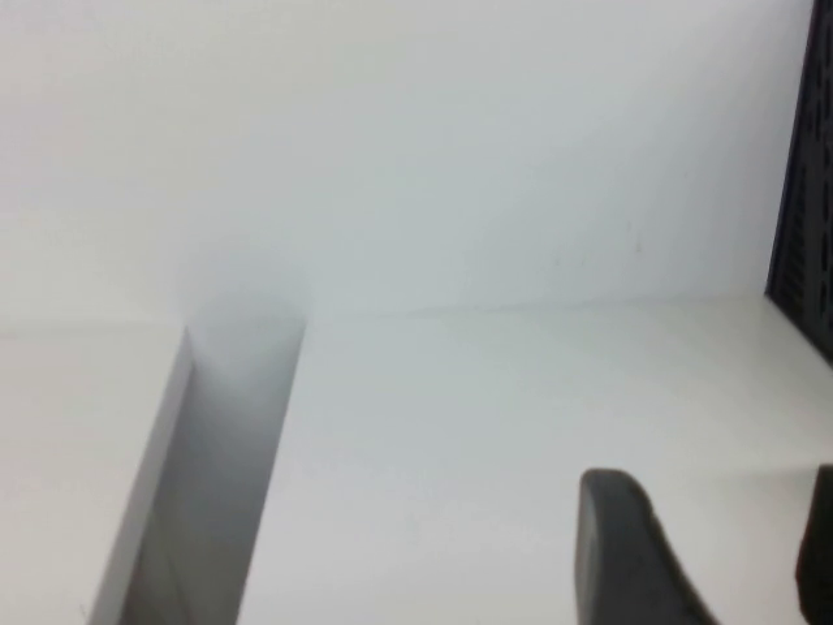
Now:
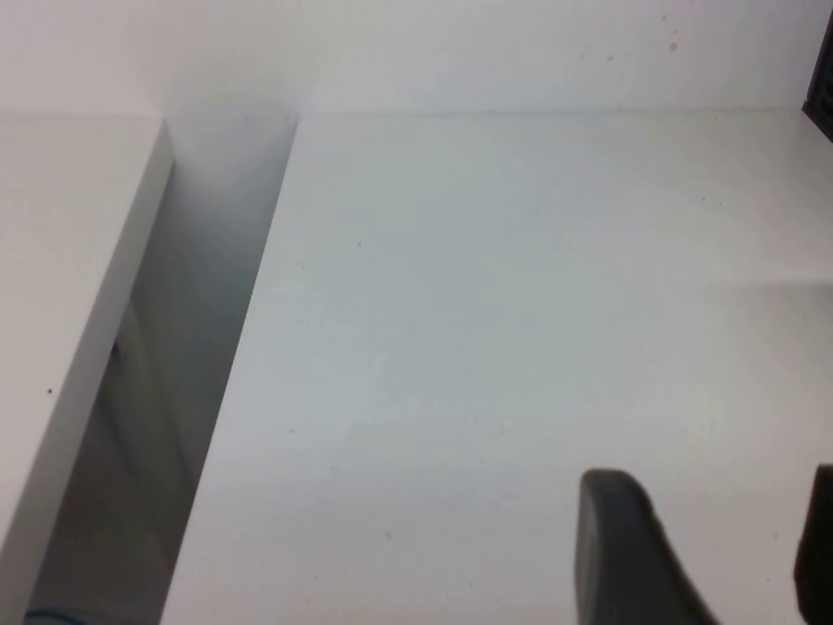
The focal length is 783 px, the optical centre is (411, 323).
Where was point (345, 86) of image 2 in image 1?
[349, 294]
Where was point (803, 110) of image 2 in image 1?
[765, 298]
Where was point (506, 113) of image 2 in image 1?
[495, 310]
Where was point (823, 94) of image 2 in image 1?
[781, 284]
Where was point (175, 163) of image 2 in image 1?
[194, 365]
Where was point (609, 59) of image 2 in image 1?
[584, 261]
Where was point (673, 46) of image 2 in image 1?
[640, 248]
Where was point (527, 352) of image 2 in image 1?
[525, 554]
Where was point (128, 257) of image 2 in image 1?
[153, 469]
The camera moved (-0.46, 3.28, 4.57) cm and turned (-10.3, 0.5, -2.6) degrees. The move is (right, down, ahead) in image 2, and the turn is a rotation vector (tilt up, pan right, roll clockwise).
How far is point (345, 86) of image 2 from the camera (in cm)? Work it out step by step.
In image 1: (349, 294)
Lens distortion: small
Without the rotation = (349, 294) rotated by (10.3, -0.5, 2.6) degrees = (345, 147)
Shift in y = 147 − 86 = 61 px
Pixels from centre = 147 − 323 = -176 px
Depth = (focal length × move down − pixels from centre × move ahead) ÷ shift = (783 × 3.28 − (-176) × 4.57) ÷ 61 = (2568.24 − (-804.32)) ÷ 61 = 3372.56 ÷ 61 = 55.3 cm
